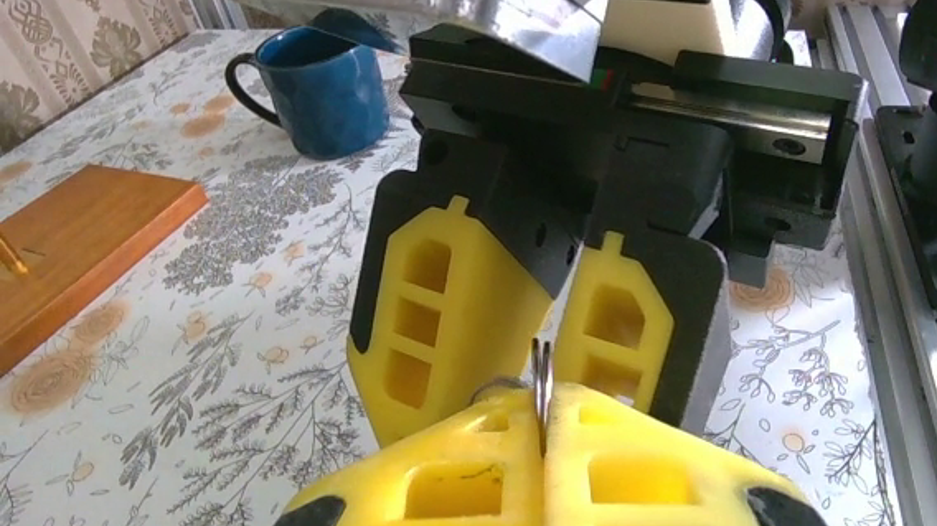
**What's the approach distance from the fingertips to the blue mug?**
Around 0.384 m

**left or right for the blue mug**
Left

